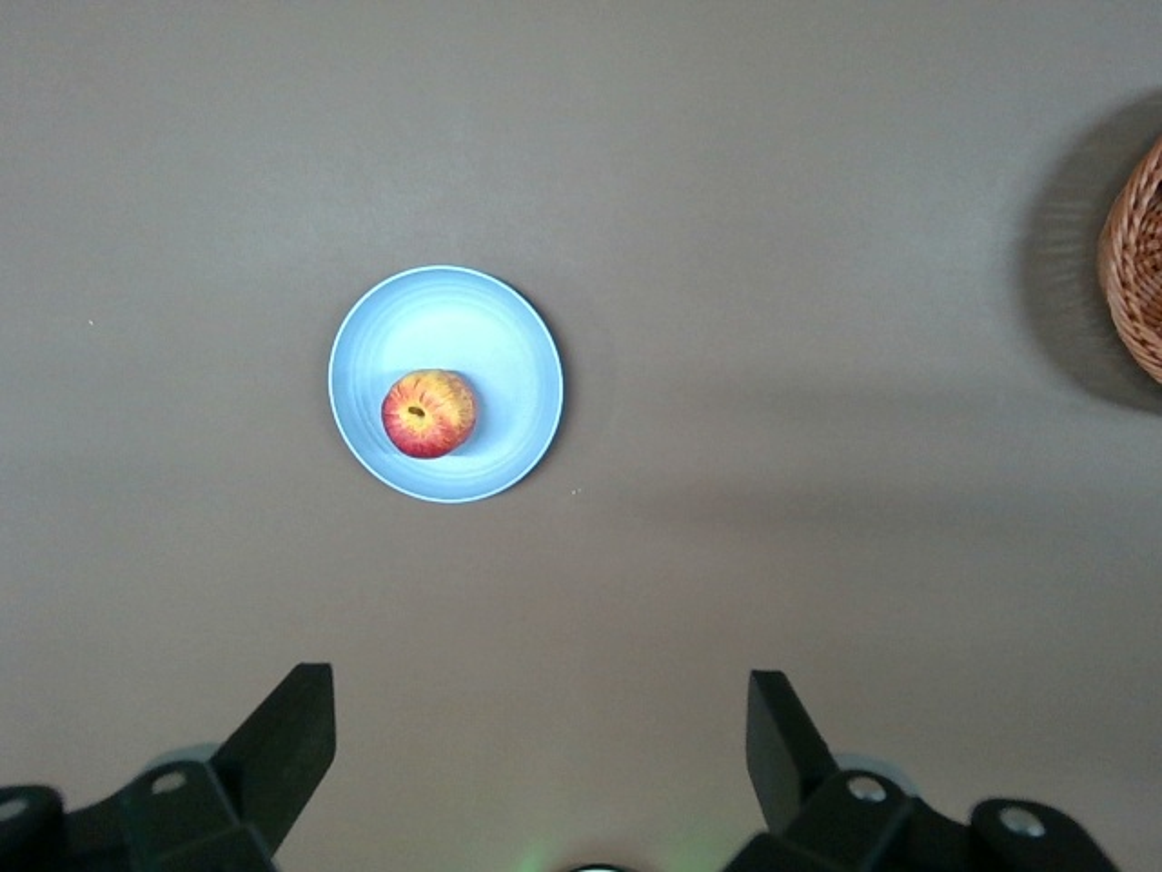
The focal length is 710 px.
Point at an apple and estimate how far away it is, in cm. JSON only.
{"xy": [429, 407], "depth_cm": 55.6}
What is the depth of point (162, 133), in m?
0.588
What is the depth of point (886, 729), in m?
0.657
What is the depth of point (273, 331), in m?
0.616
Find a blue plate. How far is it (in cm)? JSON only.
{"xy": [454, 318], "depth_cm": 60.0}
